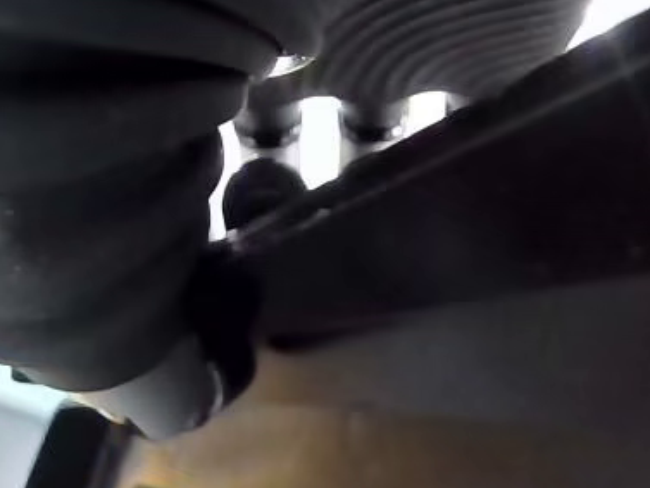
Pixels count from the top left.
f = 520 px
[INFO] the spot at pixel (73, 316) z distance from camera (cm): 6.5
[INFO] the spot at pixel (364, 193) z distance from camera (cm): 7.2
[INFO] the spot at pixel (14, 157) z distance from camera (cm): 4.8
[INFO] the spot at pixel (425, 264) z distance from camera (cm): 7.2
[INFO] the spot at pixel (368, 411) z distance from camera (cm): 8.3
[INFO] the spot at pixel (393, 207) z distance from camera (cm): 7.0
